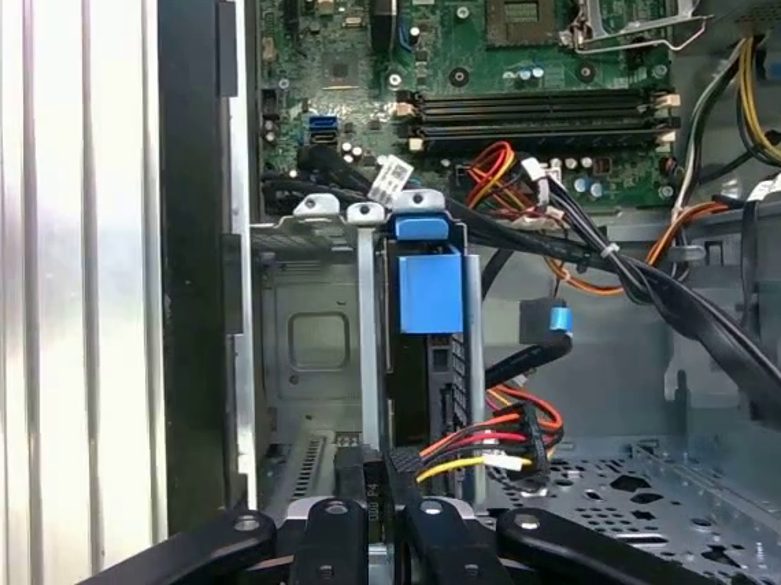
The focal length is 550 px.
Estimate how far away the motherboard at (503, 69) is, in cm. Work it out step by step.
Physical span ≈ 24.3 cm
Endpoints: (261, 69), (669, 69)
Span in the image = 669 - 261 = 408 px
Depth = focal length * physical span / span in the image = 550 * 24.3 / 408 = 32.8 cm
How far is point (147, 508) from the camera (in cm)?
34.3
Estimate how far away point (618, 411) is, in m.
0.332
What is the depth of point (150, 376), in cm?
34.6
